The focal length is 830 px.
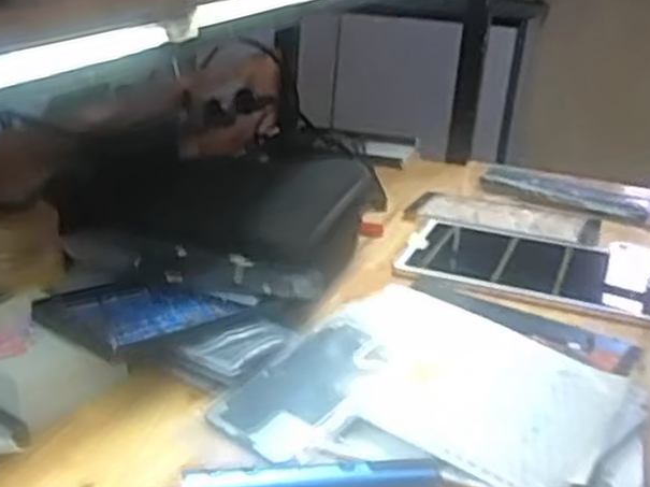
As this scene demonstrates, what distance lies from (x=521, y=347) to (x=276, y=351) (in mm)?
196

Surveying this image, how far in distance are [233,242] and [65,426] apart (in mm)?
234

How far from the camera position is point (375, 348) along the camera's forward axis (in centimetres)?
64.0

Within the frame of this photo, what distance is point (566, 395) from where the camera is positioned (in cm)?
60.3

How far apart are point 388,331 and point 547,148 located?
137.7cm

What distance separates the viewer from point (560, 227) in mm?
962

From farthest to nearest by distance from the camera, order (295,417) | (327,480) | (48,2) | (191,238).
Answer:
(191,238), (295,417), (327,480), (48,2)

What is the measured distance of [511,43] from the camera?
1.981 meters

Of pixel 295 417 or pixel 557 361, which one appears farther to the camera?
pixel 557 361

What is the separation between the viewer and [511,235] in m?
0.904

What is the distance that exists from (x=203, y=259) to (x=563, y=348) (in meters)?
0.298

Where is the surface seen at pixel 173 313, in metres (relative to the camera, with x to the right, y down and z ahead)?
(-0.114, 0.053, 0.613)

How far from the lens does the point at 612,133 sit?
6.341ft

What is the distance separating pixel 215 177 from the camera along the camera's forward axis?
82.2 cm

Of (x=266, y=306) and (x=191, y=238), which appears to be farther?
(x=191, y=238)

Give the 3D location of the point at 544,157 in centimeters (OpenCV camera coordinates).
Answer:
(48.3, -18.8, 194.4)

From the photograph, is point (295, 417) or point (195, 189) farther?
point (195, 189)

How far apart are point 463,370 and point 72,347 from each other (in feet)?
0.949

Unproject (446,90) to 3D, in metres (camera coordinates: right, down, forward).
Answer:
(0.276, -0.353, 2.011)

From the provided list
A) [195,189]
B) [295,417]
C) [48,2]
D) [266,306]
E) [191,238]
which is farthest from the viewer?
[195,189]

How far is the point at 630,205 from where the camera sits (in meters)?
0.977

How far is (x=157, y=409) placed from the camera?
57.7 centimetres

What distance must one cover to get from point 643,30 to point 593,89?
0.509ft
